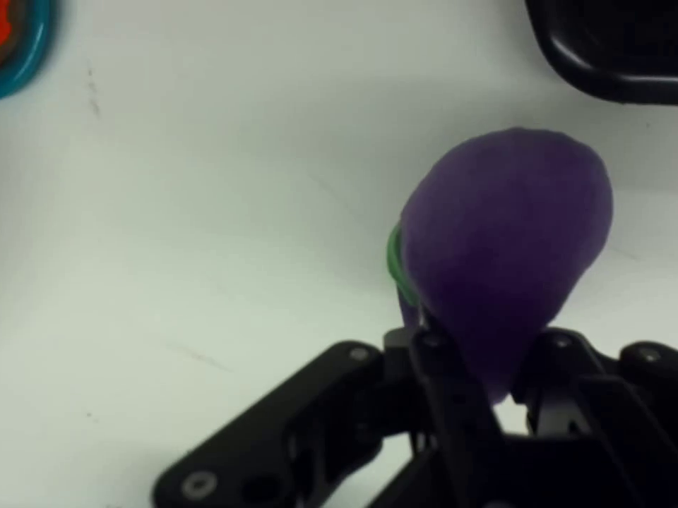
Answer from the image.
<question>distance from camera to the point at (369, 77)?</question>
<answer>Roughly 21.4 centimetres</answer>
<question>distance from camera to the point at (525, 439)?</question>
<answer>Roughly 9.5 centimetres</answer>
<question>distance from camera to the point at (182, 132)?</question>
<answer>Roughly 24.1 centimetres</answer>
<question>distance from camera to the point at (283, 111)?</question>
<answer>Roughly 22.7 centimetres</answer>
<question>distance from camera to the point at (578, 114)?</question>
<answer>Roughly 19.6 centimetres</answer>
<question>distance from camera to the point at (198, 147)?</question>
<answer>Roughly 24.0 centimetres</answer>
